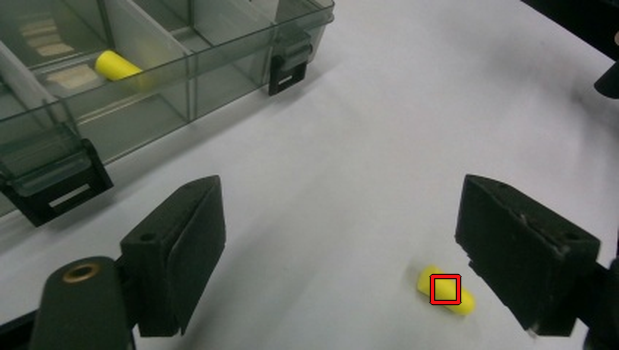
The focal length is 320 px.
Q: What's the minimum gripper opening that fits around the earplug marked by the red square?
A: 0.5 inches.
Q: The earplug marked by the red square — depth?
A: 5.3 inches.
